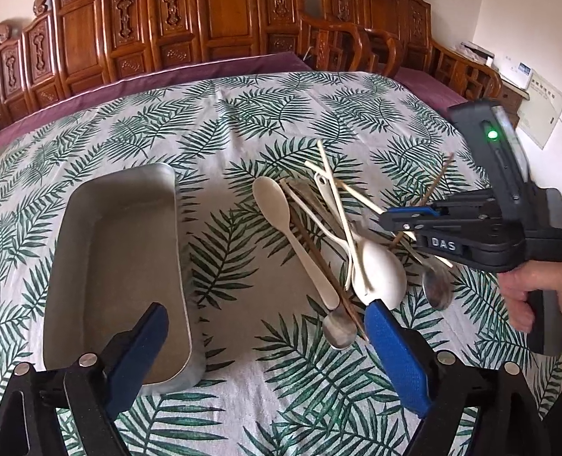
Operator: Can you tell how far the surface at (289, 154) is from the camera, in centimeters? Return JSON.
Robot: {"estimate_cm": 34.9}
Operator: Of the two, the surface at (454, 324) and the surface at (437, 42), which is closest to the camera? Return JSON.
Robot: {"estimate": "surface at (454, 324)"}
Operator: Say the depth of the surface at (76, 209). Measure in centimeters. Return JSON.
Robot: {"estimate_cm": 21.3}
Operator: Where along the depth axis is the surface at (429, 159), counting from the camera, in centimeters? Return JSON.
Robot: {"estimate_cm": 37.4}
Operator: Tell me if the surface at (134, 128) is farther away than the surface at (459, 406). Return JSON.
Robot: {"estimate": true}
